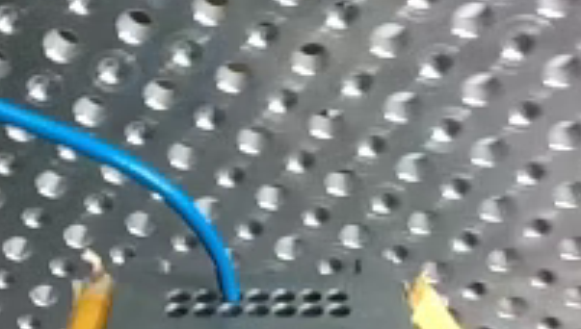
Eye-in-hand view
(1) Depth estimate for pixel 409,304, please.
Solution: 5.1 inches
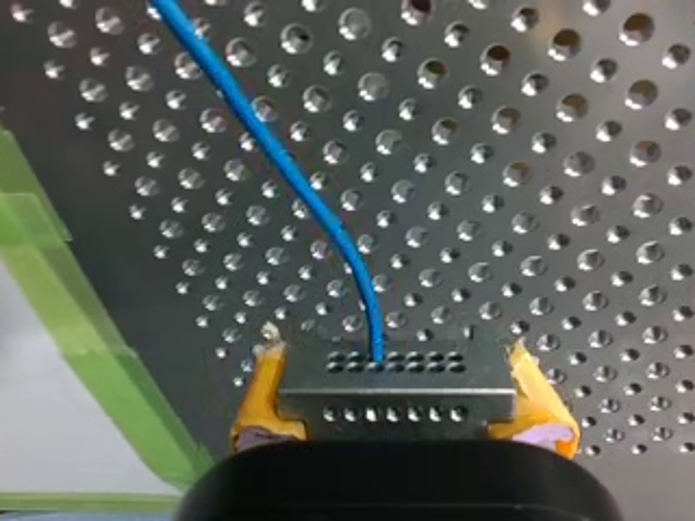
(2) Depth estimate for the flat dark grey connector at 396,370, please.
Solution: 5.1 inches
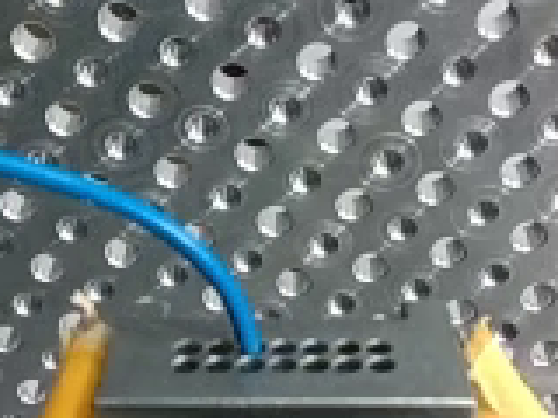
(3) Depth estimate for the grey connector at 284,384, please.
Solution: 4.9 inches
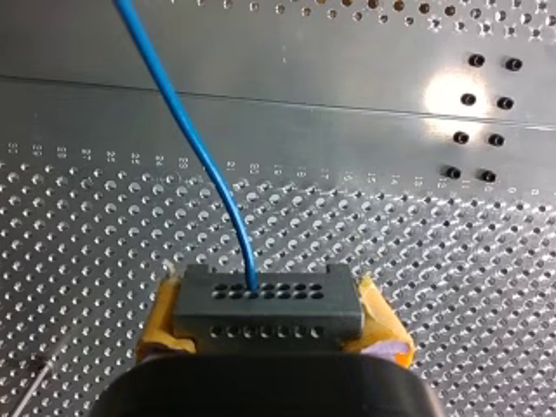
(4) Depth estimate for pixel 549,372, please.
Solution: 20.0 inches
